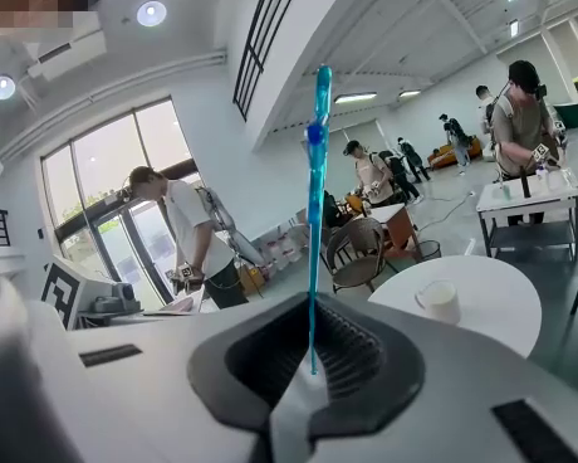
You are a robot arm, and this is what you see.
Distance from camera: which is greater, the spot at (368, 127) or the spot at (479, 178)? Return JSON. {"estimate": "spot at (368, 127)"}
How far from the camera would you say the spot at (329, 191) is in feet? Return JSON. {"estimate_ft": 15.1}
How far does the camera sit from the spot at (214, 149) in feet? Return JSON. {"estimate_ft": 12.4}
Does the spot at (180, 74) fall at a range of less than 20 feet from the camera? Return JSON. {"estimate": true}
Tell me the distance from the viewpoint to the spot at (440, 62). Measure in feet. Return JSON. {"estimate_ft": 8.2}
